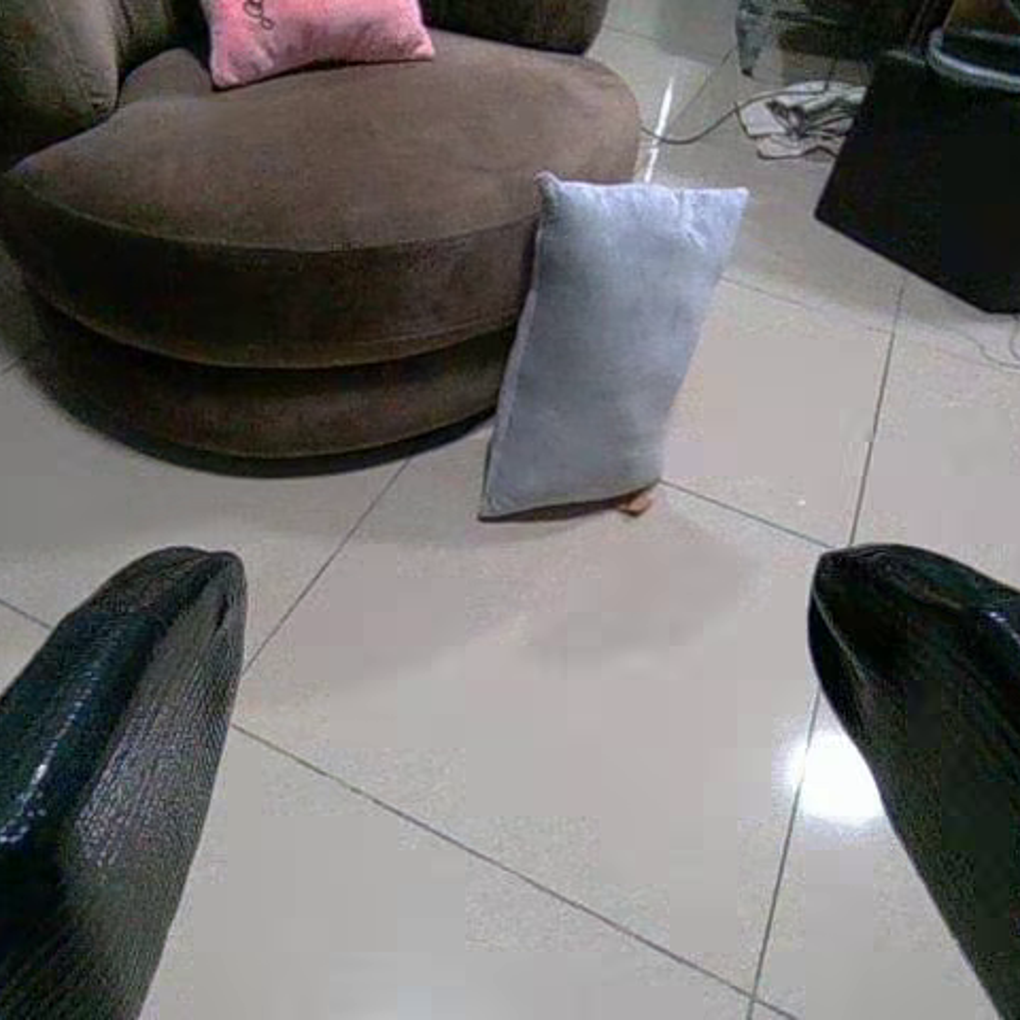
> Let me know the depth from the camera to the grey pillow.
907 millimeters.
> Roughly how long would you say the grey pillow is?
368 millimeters.
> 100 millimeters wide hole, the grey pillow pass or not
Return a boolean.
False
